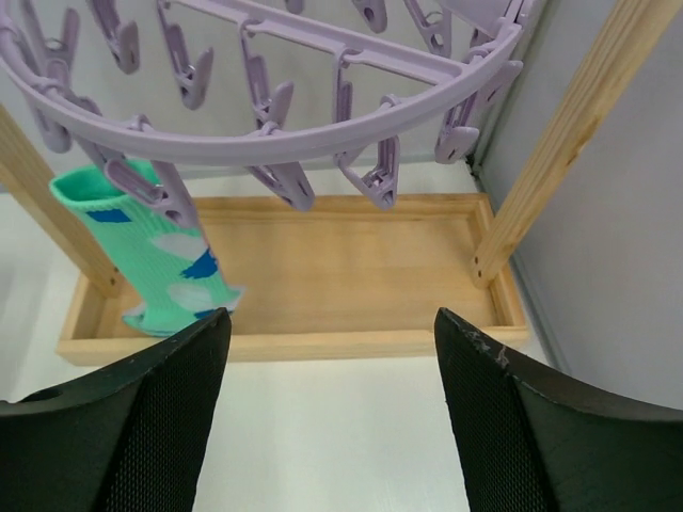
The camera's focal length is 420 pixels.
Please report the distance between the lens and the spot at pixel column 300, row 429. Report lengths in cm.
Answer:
Approximately 49.2 centimetres
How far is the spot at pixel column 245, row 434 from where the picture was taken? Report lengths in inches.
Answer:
Approximately 19.1 inches
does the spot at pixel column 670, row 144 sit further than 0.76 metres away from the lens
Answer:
No
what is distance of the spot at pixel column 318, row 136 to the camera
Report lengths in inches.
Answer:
Approximately 6.8 inches
